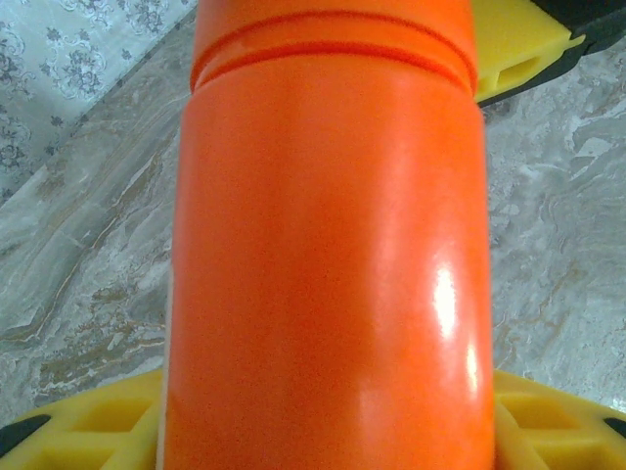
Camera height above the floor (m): 0.30
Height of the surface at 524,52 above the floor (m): 0.24
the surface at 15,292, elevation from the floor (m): 0.00
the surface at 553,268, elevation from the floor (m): 0.00
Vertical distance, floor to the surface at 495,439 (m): 0.23
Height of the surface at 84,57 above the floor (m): 0.04
